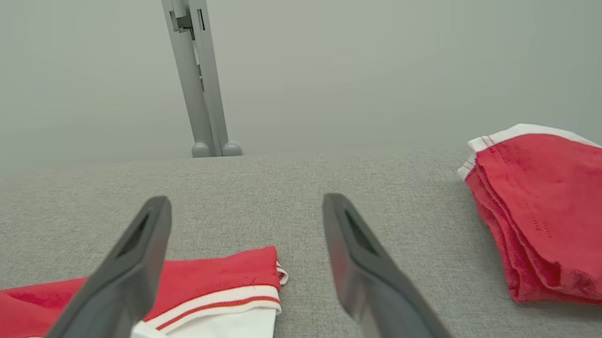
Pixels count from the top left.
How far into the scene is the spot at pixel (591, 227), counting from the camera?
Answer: 27.8 centimeters
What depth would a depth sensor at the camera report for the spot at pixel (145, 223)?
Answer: 9.3 centimeters
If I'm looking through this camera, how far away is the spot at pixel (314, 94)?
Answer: 72.2 centimeters
